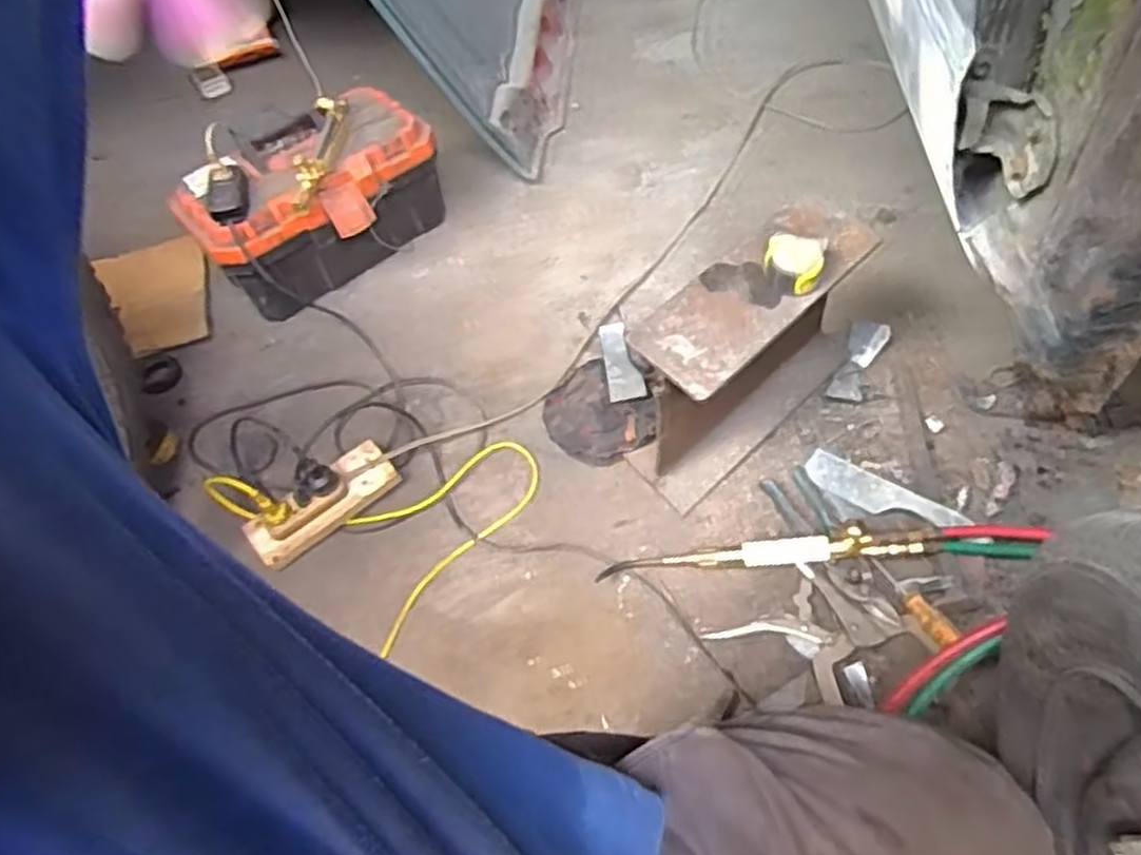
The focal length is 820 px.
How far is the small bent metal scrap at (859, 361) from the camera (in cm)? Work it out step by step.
Edge pixels: (875, 323), (842, 402)
Real size ≈ 12.5 cm
Apparent size = √((875 - 842)² + (402 - 323)²) = 86 px
Distance from the camera = focal length · real size / apparent size = 820 · 12.5 / 86 = 119.2 cm
